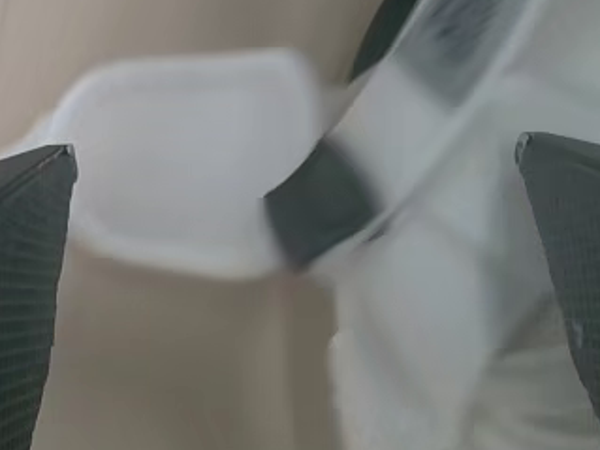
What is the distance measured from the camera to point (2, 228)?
0.07 metres

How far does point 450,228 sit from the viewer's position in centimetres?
11.3

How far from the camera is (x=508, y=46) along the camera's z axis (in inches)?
3.96

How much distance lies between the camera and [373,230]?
10.5 cm

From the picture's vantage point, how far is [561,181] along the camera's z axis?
93mm

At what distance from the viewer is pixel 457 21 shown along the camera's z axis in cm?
10.3

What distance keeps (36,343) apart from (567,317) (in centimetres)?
6.2

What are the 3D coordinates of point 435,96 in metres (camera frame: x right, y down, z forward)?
(0.019, -0.018, 0.104)

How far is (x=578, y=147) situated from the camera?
0.09 m

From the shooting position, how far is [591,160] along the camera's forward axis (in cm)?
8.6

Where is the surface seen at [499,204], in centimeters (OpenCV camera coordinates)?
(2.9, -0.3, 11.2)

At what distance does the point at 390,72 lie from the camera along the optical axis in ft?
0.35

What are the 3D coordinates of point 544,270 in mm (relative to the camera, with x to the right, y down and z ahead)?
(34, 6, 110)

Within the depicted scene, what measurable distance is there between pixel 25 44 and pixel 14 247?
7.62 inches

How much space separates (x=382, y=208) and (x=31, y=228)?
0.155ft

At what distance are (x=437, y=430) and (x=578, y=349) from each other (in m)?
0.03
